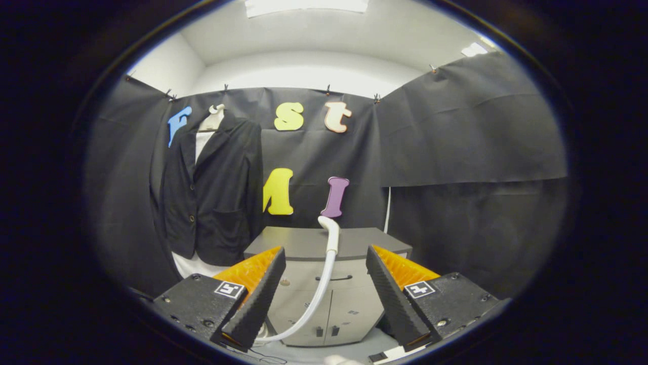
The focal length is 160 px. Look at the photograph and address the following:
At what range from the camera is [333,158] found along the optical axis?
0.997 meters

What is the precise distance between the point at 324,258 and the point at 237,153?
1.604 ft

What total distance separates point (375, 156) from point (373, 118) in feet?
1.111

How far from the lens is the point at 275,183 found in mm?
918

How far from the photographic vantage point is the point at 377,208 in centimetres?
104.1

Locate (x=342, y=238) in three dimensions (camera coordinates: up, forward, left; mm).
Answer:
(-236, 599, -55)

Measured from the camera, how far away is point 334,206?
989 mm

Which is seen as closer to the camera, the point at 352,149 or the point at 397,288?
the point at 397,288

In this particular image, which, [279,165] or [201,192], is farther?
[279,165]

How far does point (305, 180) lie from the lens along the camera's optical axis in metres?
0.947

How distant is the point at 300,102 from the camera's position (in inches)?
37.44

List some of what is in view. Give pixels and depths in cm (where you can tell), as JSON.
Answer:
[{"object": "thin white cable", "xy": [388, 210]}, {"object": "grey cabinet", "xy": [298, 238]}, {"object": "black blazer", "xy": [215, 192]}, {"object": "white shirt", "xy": [201, 144], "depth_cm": 46.0}, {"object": "pale hanger", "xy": [215, 117]}]

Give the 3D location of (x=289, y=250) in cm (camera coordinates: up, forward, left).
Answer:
(-23.5, 46.2, 12.3)

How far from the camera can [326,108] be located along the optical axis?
3.238 feet

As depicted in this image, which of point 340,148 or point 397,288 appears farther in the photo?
point 340,148

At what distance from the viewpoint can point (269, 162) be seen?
90.7 cm

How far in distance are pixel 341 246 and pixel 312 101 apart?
101.0 centimetres

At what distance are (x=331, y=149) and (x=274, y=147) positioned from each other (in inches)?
13.69
